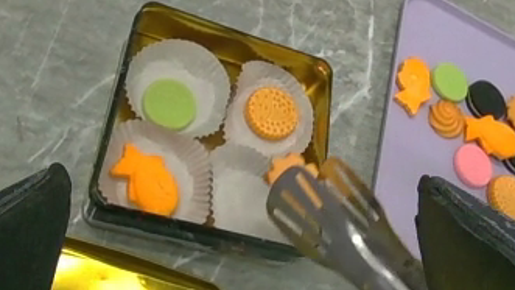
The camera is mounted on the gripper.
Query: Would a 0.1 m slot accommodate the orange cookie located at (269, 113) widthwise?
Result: Yes
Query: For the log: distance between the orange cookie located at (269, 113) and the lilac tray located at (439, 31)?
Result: 0.261 m
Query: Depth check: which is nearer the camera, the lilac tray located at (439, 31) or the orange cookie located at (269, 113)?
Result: The orange cookie
